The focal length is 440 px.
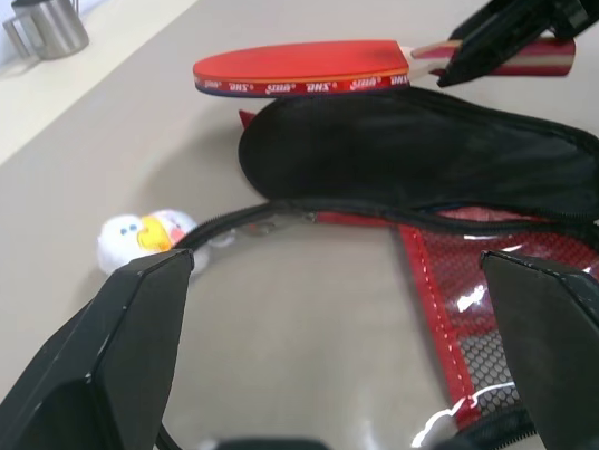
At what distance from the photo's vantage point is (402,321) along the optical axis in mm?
250

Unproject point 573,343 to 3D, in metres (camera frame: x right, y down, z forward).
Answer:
(0.044, 0.019, 0.070)

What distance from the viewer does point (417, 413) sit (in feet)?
0.700

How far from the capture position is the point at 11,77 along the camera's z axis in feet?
2.147

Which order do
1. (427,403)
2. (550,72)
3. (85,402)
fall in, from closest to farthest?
1. (85,402)
2. (427,403)
3. (550,72)

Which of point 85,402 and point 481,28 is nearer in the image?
point 85,402

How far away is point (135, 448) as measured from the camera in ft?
0.225

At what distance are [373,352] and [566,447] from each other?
171mm

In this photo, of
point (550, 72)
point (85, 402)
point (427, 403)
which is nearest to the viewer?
point (85, 402)

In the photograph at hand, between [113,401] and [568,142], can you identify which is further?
[568,142]

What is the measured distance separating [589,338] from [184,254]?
78 millimetres

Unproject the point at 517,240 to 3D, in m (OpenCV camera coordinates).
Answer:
(0.136, 0.009, 0.273)

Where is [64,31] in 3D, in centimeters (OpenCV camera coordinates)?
(-36.2, -29.9, 68.2)

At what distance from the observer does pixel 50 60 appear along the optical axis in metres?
0.680

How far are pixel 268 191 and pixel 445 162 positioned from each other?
5.40 inches

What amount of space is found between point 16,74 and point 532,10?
0.697 m

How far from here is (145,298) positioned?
0.076 m

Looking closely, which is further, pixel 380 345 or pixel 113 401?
pixel 380 345

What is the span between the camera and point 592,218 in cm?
27.7

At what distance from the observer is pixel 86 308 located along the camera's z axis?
0.071 meters

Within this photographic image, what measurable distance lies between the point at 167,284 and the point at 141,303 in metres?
0.014

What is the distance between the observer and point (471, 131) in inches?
14.19

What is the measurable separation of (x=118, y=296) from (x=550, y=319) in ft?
0.241
